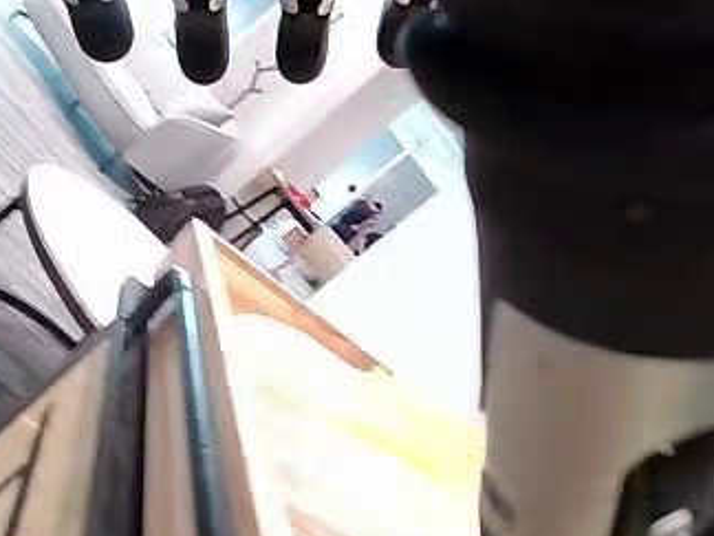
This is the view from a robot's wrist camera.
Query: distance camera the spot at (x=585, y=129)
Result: 7.0 cm.
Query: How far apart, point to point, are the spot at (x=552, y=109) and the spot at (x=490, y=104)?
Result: 0.6 cm.
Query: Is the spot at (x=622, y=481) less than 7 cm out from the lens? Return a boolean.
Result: False
